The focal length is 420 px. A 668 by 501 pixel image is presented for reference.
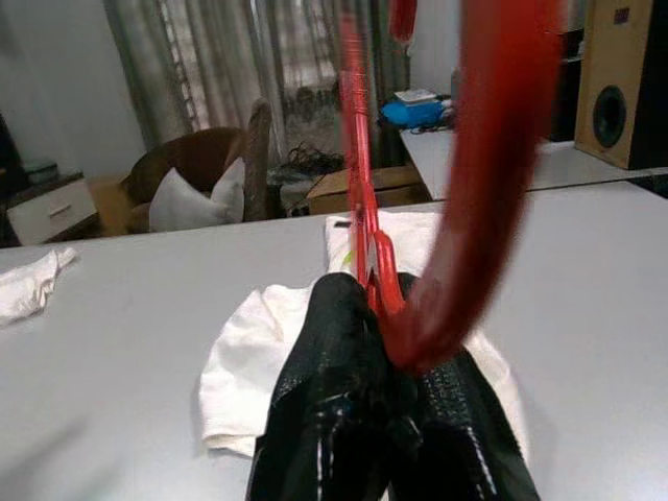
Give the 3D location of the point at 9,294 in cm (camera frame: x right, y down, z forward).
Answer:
(-46.9, 7.0, 60.3)

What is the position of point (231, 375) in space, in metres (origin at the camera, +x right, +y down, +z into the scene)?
(-0.095, 0.118, 0.384)

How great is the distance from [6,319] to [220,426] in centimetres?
41.6

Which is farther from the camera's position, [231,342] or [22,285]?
[22,285]

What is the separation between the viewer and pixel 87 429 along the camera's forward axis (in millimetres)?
363

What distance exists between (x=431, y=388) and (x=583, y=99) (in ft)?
3.267

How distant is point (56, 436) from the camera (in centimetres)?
36.1

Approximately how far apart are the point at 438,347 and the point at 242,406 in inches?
12.78

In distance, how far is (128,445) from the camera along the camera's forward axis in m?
0.338

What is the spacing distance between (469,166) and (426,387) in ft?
0.114

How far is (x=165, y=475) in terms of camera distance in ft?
1.001

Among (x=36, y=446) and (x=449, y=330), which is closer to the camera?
(x=449, y=330)

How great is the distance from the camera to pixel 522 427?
0.293 meters

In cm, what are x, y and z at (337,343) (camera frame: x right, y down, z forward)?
(0.0, 1.5, 6.6)

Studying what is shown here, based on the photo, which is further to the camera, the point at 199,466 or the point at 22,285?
the point at 22,285

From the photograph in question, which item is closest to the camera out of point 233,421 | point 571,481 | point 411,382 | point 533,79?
point 533,79

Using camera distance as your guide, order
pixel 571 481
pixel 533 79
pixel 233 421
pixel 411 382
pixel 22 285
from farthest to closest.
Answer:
pixel 22 285 > pixel 233 421 > pixel 571 481 > pixel 411 382 > pixel 533 79

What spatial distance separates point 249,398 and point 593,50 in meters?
0.889

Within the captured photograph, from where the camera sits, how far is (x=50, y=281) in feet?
2.136

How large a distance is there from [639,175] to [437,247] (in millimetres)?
840

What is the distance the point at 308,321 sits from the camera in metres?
0.077

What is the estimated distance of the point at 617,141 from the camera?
0.762 metres

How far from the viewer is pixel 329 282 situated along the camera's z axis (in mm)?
86
